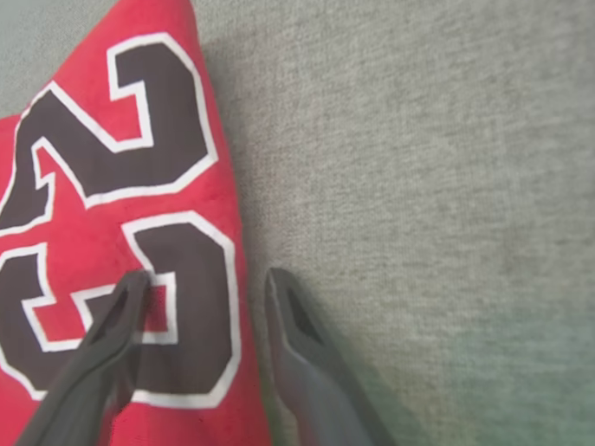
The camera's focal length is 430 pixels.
### What depth would a depth sensor at the camera report for the surface at (x=523, y=281) in cm? Tell me briefly.
Roughly 8.6 cm.

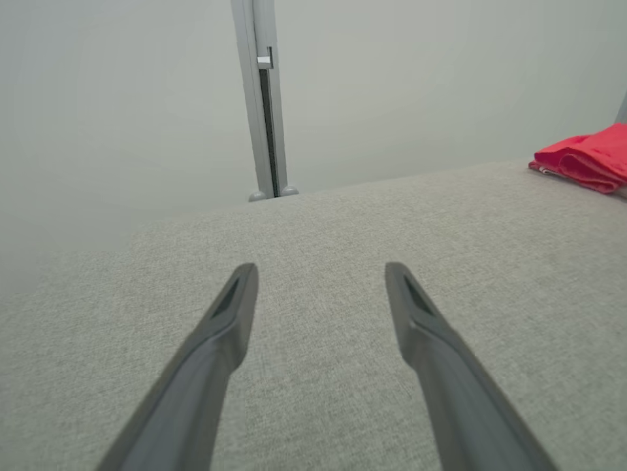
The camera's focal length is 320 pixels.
### What depth would a depth sensor at the camera report for the grey upright post at (x=262, y=98) in cm? Tell me briefly.
Roughly 63.0 cm.

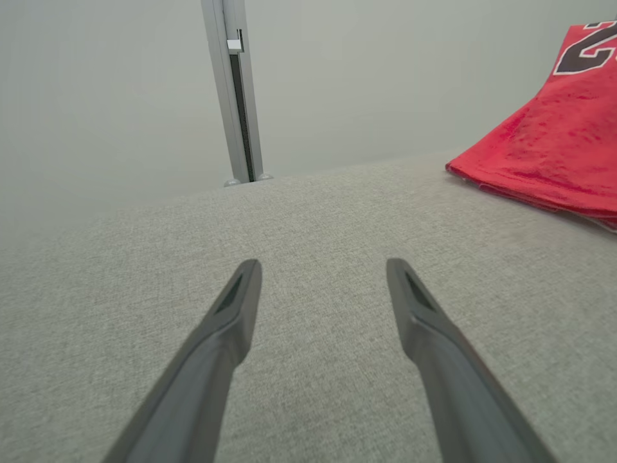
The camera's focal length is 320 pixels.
### What depth would a depth sensor at the camera report for the garment at (x=602, y=134) in cm? Tell me briefly.
Roughly 23.3 cm.

